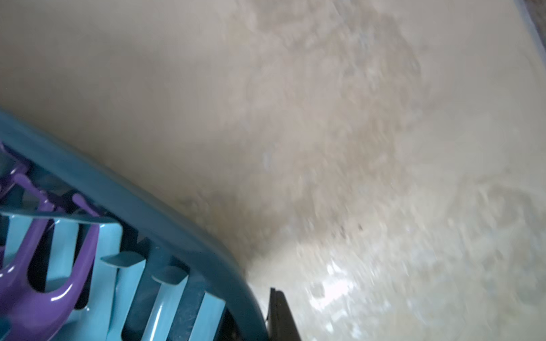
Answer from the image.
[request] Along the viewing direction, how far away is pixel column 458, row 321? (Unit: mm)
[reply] 149 millimeters
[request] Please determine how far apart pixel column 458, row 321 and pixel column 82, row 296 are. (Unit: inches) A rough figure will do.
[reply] 8 inches
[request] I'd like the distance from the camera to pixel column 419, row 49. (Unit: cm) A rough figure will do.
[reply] 15 centimeters
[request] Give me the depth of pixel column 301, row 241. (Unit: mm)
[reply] 140 millimeters
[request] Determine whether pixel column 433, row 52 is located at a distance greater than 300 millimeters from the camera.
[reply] no
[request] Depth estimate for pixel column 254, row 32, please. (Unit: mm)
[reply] 139 millimeters
